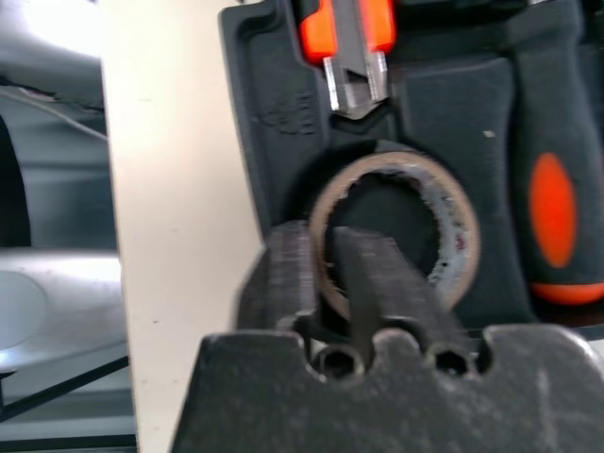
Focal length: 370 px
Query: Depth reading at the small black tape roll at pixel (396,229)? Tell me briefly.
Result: About 11.7 centimetres.
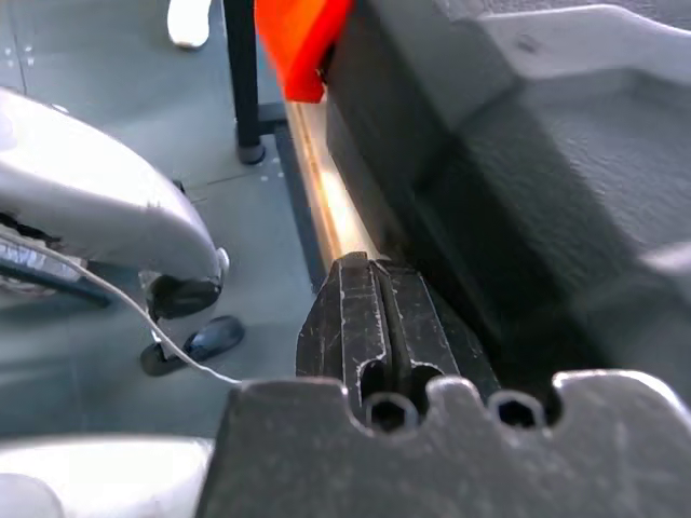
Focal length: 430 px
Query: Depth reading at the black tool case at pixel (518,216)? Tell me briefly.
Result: About 8.3 centimetres.
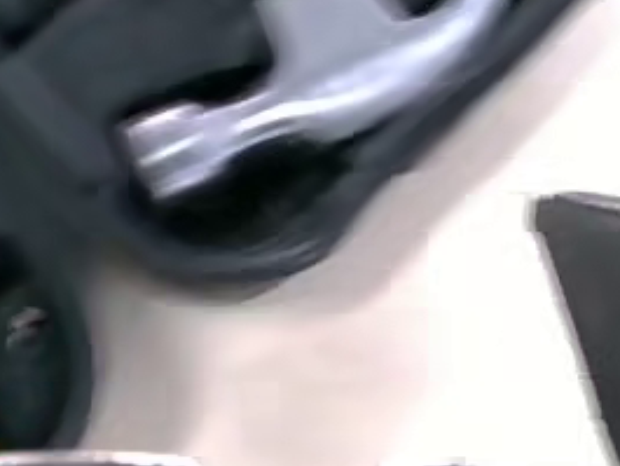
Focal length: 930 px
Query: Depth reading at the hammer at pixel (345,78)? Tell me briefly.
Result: About 18.9 centimetres.
